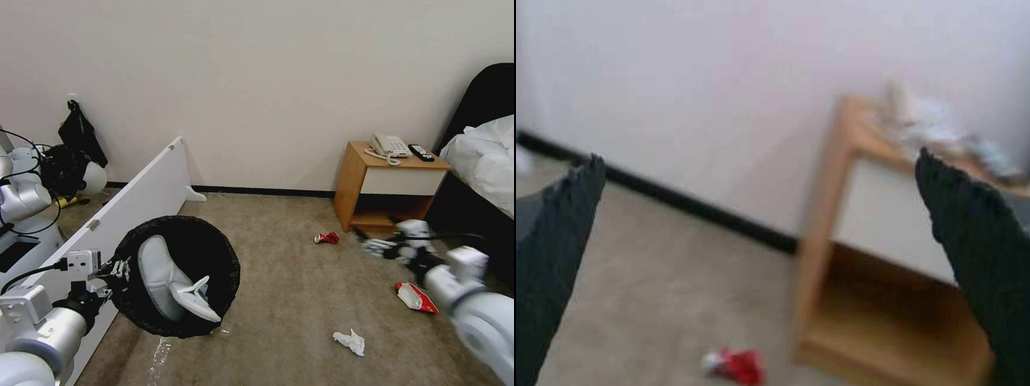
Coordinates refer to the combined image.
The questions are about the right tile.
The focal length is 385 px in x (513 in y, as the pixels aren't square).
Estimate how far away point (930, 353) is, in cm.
97.1
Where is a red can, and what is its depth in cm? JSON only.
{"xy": [737, 367], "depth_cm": 84.9}
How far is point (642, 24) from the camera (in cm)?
111.0
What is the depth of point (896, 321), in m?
1.03
